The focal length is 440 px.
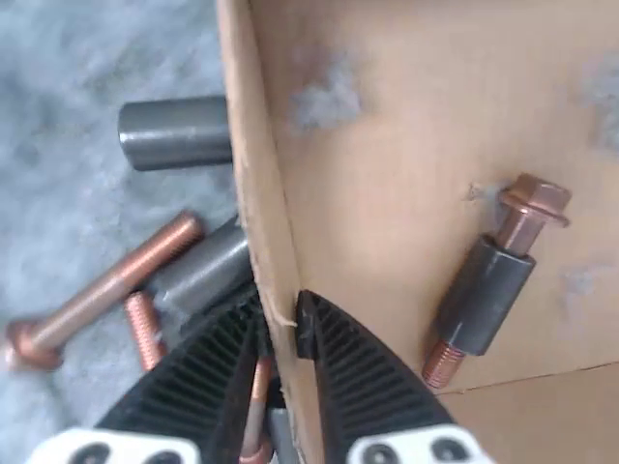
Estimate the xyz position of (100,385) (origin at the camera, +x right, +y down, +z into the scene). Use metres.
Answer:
(-0.077, 0.059, 0.164)

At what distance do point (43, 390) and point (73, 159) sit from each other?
88 millimetres

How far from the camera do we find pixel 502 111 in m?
0.148

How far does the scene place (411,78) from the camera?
0.467 feet

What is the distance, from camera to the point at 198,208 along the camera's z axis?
0.479 ft

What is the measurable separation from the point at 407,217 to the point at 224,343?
83mm

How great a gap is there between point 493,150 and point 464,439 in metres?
0.107

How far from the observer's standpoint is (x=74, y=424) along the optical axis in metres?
0.169

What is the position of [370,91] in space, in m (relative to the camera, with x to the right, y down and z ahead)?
(0.021, -0.045, 0.143)

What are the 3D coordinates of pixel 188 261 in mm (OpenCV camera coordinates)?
(-39, 11, 143)

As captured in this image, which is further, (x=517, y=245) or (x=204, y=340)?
(x=517, y=245)

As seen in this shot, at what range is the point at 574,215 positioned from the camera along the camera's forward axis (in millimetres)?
162

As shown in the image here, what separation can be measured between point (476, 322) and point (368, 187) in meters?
0.064

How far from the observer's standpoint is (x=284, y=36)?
0.437 feet

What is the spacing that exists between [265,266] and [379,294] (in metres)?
0.068

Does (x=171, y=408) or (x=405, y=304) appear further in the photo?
(x=405, y=304)

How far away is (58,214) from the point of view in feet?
0.473

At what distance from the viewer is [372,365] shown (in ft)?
0.324

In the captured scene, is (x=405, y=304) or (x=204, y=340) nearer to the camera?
(x=204, y=340)

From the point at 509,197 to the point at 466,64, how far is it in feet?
0.155

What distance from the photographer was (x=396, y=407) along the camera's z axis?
0.087 metres
